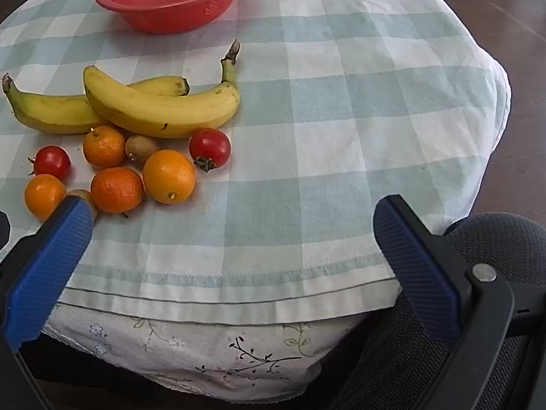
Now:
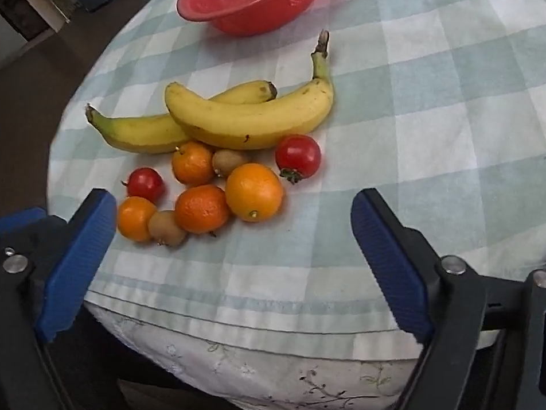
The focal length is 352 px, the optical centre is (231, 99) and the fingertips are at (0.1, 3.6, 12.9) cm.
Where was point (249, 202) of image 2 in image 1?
[169, 186]
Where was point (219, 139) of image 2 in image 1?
[138, 124]
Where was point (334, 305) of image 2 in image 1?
[251, 278]
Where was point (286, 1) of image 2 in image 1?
[202, 9]
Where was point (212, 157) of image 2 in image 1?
[126, 141]
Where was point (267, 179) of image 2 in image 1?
[185, 166]
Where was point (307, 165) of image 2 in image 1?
[220, 156]
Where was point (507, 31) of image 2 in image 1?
[396, 68]
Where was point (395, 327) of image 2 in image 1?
[310, 294]
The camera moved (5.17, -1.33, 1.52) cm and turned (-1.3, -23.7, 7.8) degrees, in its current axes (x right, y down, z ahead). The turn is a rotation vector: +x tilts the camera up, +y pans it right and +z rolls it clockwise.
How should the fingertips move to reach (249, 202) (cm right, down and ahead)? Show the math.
Same point in image 1: (169, 186)
Lens distortion: small
With the camera's turn undone = (169, 186) rotated by (1.3, 23.7, -7.8) degrees = (329, 177)
Parallax in x = 329 - 249 = 80 px
Pixels from centre = 329 - 231 = 98 px
Depth = (focal length · move right - pixels from centre · move ahead) / parallax = (352 · 5.17 - 98 · 1.52) / 80 = (1819.84 - 148.96) / 80 = 1670.88 / 80 = 20.9 cm
Right of the camera ≈ 1.1 cm
Down from the camera ≈ 6.3 cm
Offset = (right, down, depth) - fingertips = (1.1, 6.3, 20.9) - (0.1, 3.6, 12.9) = (1.0, 2.7, 8.0) cm
Would closing now pinch that exact spot? no
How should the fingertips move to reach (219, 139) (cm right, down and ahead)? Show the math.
Same point in image 1: (138, 124)
Lens distortion: small
With the camera's turn undone = (138, 124) rotated by (1.3, 23.7, -7.8) degrees = (289, 118)
Parallax in x = 289 - 219 = 70 px
Pixels from centre = 289 - 231 = 58 px
Depth = (focal length · move right - pixels from centre · move ahead) / parallax = (352 · 5.17 - 58 · 1.52) / 70 = (1819.84 - 88.16) / 70 = 1731.68 / 70 = 24.7 cm
Right of the camera = (x - centre x) · depth / focal length = (219 - 231) · 24.7 / 352 = -0.8 cm
Down from the camera = (y - centre y) · depth / focal length = (139 - 99) · 24.7 / 352 = 2.8 cm
Offset = (right, down, depth) - fingertips = (-0.8, 2.8, 24.7) - (0.1, 3.6, 12.9) = (-0.9, -0.8, 11.8) cm
Would closing now pinch that exact spot? no
